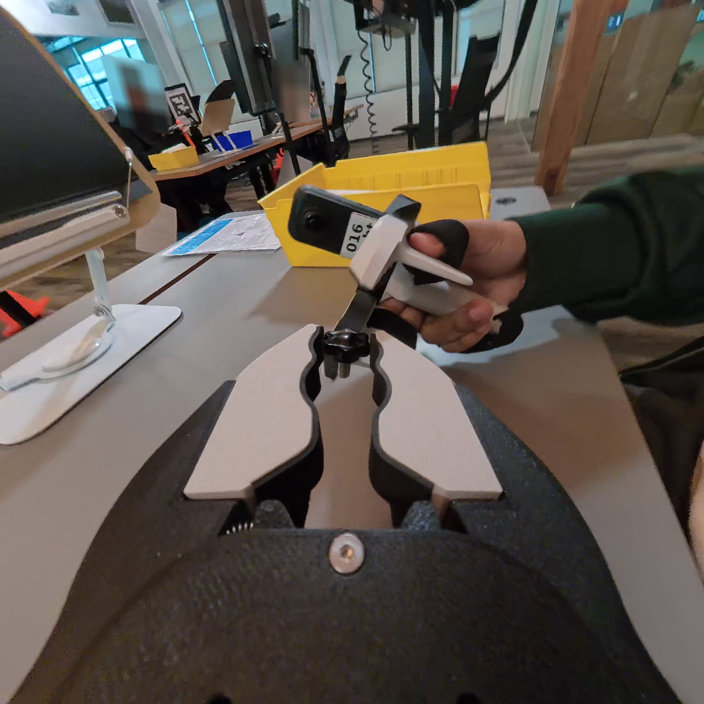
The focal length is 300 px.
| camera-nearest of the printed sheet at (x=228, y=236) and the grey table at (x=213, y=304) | The grey table. |
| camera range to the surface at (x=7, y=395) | 32.9cm. |
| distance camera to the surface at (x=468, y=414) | 8.2cm. |
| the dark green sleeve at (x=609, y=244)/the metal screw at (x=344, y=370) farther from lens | The dark green sleeve. |
